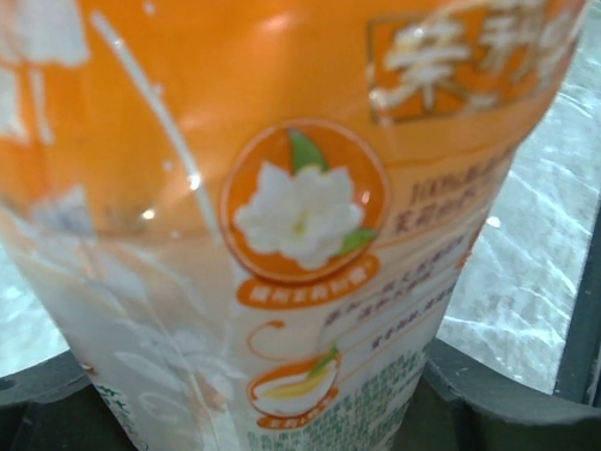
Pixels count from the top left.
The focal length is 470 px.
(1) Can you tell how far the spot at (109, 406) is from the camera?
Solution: 3.4 inches
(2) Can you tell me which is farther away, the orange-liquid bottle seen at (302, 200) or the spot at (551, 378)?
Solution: The spot at (551, 378)
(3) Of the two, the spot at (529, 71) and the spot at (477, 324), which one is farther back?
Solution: The spot at (477, 324)
